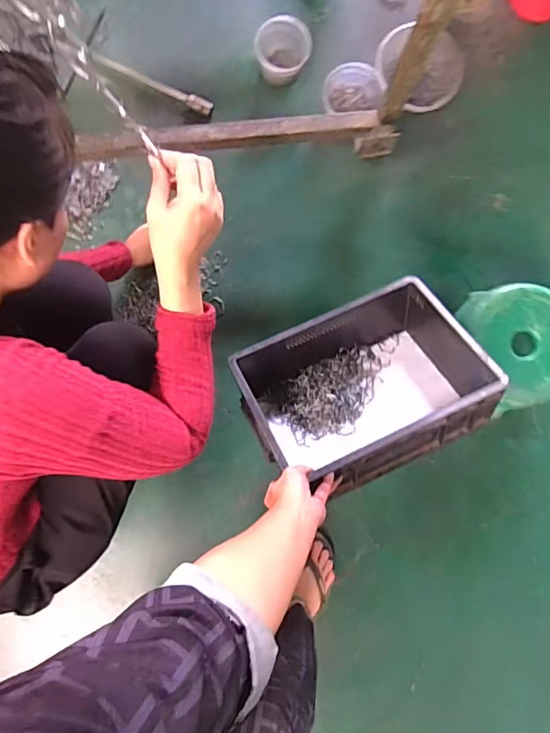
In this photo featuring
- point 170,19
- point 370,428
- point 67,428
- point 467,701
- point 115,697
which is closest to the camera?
point 115,697

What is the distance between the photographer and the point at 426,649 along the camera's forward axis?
1.00m

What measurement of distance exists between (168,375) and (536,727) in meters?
1.16

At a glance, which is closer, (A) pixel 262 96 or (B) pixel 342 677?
(B) pixel 342 677

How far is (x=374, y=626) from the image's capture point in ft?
3.22

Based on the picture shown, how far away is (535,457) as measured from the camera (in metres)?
1.04

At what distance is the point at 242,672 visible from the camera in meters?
0.30

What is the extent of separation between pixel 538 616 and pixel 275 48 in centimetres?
131.1

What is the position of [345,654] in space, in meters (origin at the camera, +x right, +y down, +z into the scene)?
(0.143, 0.600, 0.965)

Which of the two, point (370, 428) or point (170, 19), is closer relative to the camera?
point (370, 428)

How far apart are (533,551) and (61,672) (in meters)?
1.08

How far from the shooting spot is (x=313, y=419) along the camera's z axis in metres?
0.82

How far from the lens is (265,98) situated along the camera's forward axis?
1124 millimetres

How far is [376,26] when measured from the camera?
3.716 ft

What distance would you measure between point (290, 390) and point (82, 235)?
0.55 m

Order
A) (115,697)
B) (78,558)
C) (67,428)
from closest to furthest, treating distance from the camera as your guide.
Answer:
1. (115,697)
2. (67,428)
3. (78,558)

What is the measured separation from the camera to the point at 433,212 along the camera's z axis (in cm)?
108.7

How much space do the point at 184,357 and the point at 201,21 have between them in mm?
924

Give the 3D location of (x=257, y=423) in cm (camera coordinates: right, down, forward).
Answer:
(-2.7, 8.8, 69.9)

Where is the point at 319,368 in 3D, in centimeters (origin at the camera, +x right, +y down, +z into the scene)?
(7.4, 1.2, 86.5)

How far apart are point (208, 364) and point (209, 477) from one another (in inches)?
18.76

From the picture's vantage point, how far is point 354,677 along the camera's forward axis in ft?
3.19

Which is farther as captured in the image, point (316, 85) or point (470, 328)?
point (316, 85)
